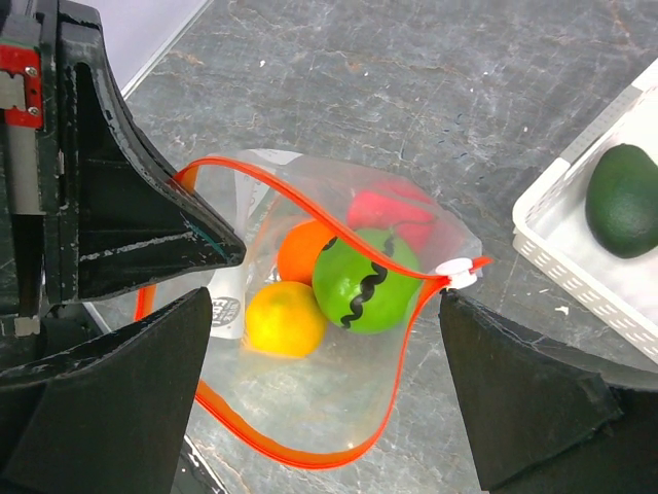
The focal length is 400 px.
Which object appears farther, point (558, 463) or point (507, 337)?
point (507, 337)

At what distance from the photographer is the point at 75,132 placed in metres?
0.119

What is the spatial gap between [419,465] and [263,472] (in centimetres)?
15.3

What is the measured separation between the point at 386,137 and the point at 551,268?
0.218m

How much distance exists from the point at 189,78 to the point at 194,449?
46.7cm

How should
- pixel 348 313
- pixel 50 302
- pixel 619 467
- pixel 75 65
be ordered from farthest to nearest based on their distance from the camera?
pixel 348 313, pixel 50 302, pixel 75 65, pixel 619 467

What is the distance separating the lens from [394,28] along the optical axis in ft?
1.572

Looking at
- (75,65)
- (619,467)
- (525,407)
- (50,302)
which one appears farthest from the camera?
(50,302)

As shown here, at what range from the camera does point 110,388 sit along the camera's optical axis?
0.080 meters

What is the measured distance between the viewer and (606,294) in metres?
0.280

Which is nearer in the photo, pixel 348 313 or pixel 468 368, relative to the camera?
pixel 468 368

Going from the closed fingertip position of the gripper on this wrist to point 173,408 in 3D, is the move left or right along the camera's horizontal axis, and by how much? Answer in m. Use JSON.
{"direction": "left", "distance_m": 0.042}

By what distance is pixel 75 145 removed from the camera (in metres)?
0.121

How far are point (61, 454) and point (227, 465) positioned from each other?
15.46 inches

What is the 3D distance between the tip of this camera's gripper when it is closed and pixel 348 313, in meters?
0.147

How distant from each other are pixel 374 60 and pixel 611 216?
0.306 m

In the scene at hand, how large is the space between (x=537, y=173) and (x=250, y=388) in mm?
363

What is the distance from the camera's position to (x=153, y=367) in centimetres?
9.9

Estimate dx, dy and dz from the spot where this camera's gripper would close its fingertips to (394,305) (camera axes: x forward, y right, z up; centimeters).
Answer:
(13.8, 4.9, -2.4)

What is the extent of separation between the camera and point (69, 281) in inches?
5.90

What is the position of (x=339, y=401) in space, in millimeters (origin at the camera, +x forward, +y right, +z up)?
(392, 11, -150)

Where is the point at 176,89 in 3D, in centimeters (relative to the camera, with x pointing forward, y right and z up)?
(55.3, -21.2, 22.1)

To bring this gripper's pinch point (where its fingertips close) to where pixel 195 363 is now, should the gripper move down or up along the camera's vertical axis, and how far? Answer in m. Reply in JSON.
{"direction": "down", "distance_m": 0.021}

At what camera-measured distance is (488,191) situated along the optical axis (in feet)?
1.317

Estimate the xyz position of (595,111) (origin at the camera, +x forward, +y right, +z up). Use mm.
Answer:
(392, 264, 135)

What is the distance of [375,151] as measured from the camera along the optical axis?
1.464 ft

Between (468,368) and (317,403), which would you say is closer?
(468,368)
